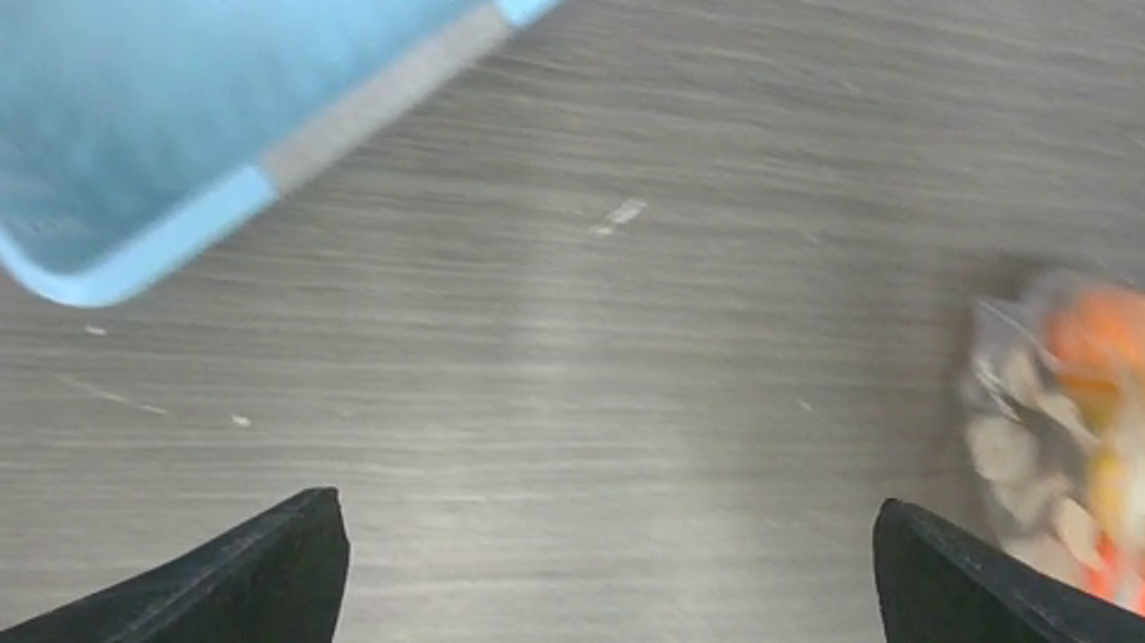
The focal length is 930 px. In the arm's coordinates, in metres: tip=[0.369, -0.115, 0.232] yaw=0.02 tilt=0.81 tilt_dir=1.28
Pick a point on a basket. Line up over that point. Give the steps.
Basket: at (117, 60)
Going straight down, the gripper lands at: (443, 383)
Gap right in the picture ≈ -0.106 m
Gap up in the picture ≈ 0.109 m
Picture right, in the arm's axes = (cos(yaw), sin(yaw)) = (cos(0.02), sin(0.02)) = (1.000, 0.020)
Picture up, in the arm's axes = (-sin(yaw), cos(yaw)) = (-0.020, 1.000)
Move = gap right × picture right + gap up × picture up = -0.106 × (1.000, 0.020) + 0.109 × (-0.020, 1.000) = (-0.108, 0.107) m
New position = tip + move = (0.369, -0.115) + (-0.108, 0.107) = (0.261, -0.008) m
Length of the move = √((-0.108)² + 0.107²) = 0.152 m
Lined up to begin with (within 0.02 m)? 0.152 ≥ 0.02, so no
